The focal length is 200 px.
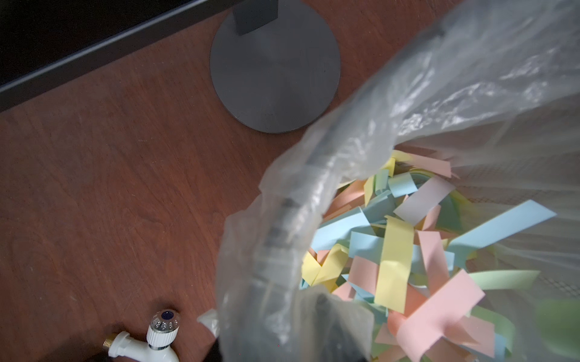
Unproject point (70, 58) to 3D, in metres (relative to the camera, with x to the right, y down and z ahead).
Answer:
(-0.125, -0.068, 0.118)

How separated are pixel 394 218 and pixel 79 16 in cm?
23.7

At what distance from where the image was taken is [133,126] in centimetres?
29.7

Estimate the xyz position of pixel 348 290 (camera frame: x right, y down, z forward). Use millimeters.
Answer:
(54, 87, 178)

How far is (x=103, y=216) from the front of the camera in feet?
0.957

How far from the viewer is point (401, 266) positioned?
146mm

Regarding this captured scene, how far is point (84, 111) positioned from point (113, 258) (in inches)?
8.03

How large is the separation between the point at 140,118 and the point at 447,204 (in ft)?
1.286

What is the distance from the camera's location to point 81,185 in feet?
0.956

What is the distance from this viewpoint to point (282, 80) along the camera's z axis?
30.2cm

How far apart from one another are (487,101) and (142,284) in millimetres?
389

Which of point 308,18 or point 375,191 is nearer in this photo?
point 375,191

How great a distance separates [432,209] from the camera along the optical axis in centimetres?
17.4

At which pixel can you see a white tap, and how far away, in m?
[151, 341], 0.262 m

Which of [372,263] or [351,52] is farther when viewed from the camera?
[351,52]

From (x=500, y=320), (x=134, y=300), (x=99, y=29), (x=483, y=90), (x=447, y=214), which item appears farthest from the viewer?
(x=134, y=300)

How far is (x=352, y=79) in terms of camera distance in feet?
1.028

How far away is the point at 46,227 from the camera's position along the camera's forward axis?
288 mm
